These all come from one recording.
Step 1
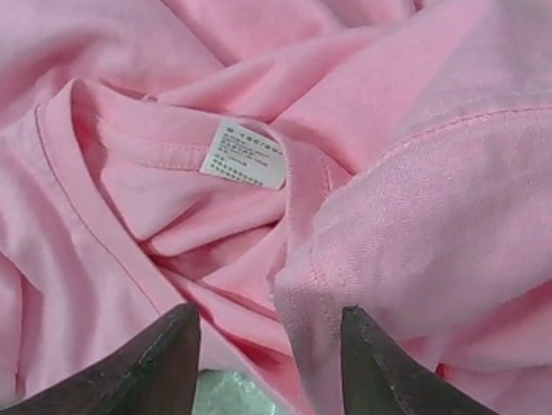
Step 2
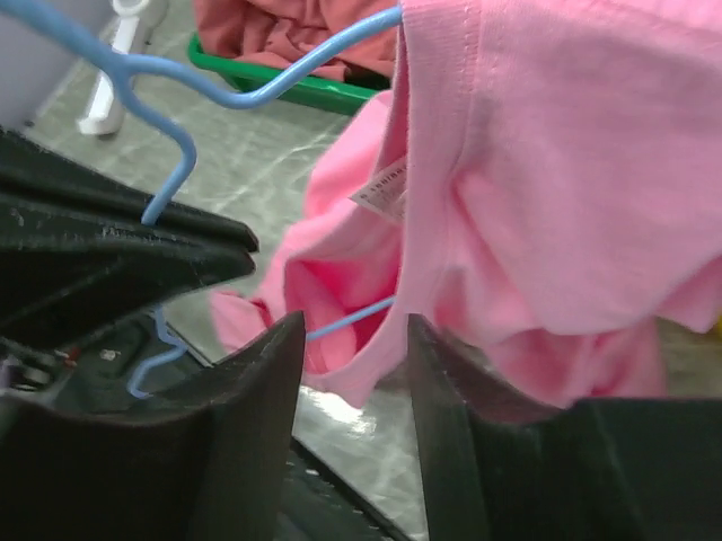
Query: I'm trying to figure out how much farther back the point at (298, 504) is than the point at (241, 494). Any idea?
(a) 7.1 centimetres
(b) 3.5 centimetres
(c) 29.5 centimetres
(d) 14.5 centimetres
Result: c
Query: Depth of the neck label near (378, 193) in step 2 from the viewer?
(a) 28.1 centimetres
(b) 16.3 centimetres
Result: b
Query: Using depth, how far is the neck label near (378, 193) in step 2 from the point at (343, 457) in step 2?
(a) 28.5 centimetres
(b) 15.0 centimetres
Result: a
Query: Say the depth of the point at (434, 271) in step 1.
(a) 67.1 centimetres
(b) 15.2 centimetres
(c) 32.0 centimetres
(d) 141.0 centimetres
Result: b
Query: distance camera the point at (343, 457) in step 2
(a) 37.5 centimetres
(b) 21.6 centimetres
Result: a
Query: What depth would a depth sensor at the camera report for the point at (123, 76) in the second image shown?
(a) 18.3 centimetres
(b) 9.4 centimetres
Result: b
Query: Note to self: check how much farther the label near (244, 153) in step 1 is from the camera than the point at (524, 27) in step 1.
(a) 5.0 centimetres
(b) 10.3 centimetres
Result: a
